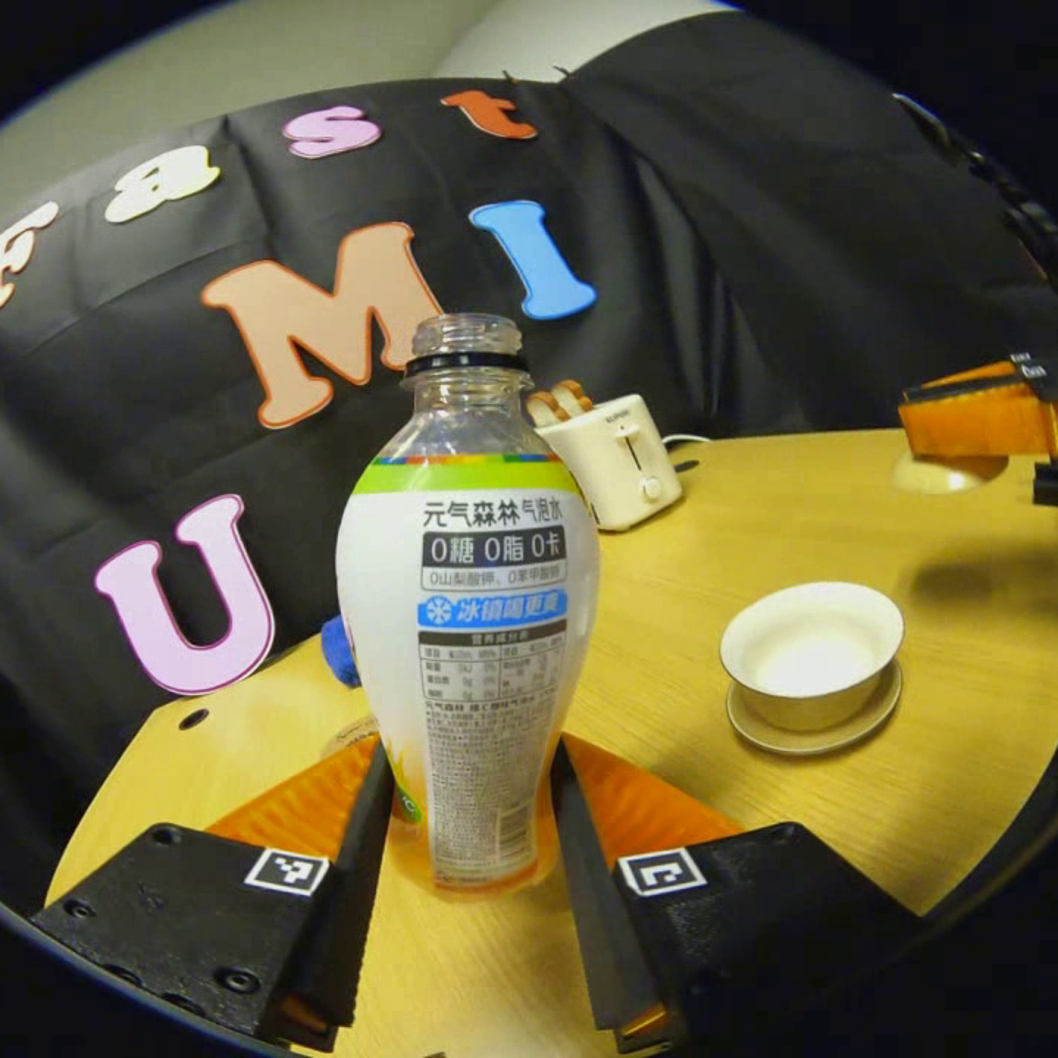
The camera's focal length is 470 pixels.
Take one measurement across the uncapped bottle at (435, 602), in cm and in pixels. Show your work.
Actual size ≈ 5.1 cm
Edge pixels: (338, 602), (595, 602)
Size in the image = 595 − 338 = 257 px
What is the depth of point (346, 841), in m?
0.076
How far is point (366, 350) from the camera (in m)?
0.682
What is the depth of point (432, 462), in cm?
8.7
